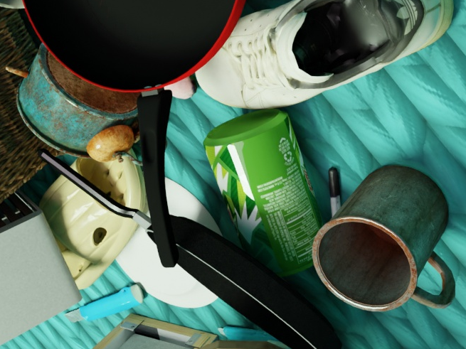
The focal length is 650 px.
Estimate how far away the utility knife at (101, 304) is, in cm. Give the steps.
Edges: (71, 321), (143, 290)
Physical span across the view ≈ 10.8 cm
Apparent span = sqrt((143 - 71)^2 + (321 - 290)^2) = 78 px
Depth = focal length * physical span / apparent span = 650 * 10.8 / 78 = 90.0 cm
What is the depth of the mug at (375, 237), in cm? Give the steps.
Edges: (384, 165), (383, 311)
Physical span across the view ≈ 12.5 cm
Apparent span = sqrt((384 - 383)^2 + (311 - 165)^2) = 146 px
Depth = focal length * physical span / apparent span = 650 * 12.5 / 146 = 55.7 cm
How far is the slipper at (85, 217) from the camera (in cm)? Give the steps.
Edges: (59, 248), (139, 168)
Physical span across the view ≈ 13.3 cm
Apparent span = sqrt((139 - 59)^2 + (248 - 168)^2) = 113 px
Depth = focal length * physical span / apparent span = 650 * 13.3 / 113 = 76.5 cm
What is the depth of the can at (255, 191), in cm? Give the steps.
Edges: (240, 115), (298, 273)
Physical span across the view ≈ 15.9 cm
Apparent span = sqrt((298 - 240)^2 + (273 - 115)^2) = 168 px
Depth = focal length * physical span / apparent span = 650 * 15.9 / 168 = 61.5 cm
